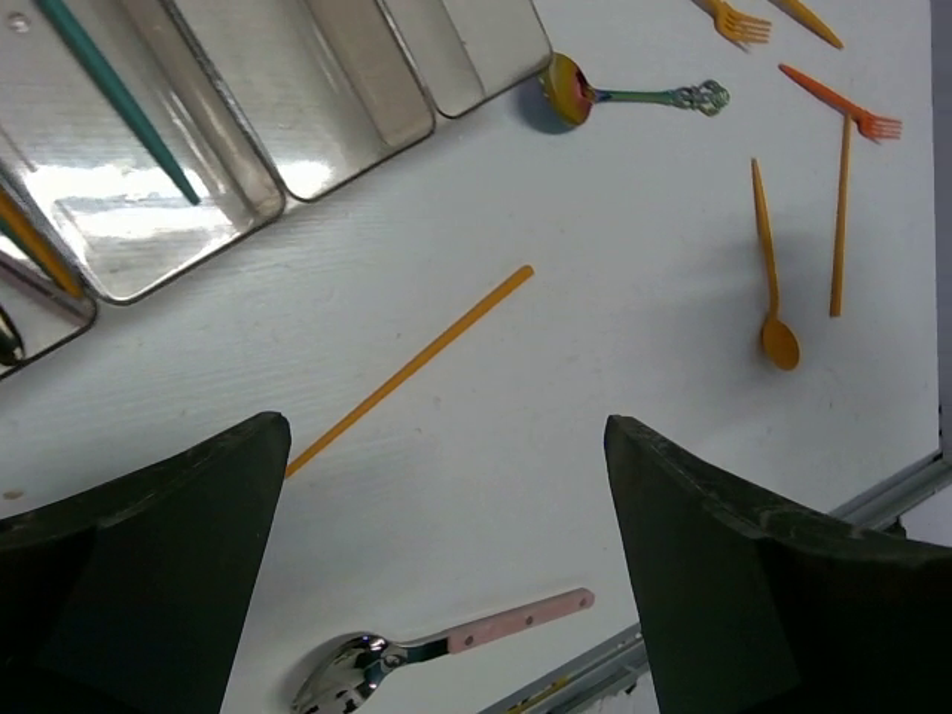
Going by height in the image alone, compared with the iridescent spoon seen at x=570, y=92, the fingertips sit lower.
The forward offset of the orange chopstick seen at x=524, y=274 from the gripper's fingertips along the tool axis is 0.189 m.
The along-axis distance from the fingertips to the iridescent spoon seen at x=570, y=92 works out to 0.265 m.
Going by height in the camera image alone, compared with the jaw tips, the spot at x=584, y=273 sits higher.
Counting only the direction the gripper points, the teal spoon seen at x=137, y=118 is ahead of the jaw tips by 0.160 m.
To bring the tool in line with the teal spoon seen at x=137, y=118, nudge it left.
